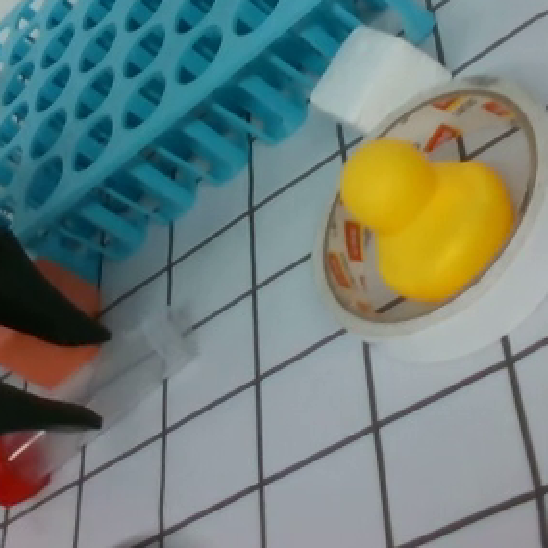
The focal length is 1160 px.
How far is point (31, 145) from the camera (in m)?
0.522
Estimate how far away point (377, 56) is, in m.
0.392
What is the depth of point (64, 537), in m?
0.429
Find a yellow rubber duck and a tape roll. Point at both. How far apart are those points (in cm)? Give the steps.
Yellow rubber duck: at (441, 218), depth ≈ 33.2 cm
Tape roll: at (483, 116), depth ≈ 36.4 cm
Gap in the image plane ≈ 3.6 cm
Depth gap = 36.4 − 33.2 = 3.2 cm
Distance = √(gap in the image plane² + depth gap²) = √(3.6² + 3.2²) = 4.8 cm
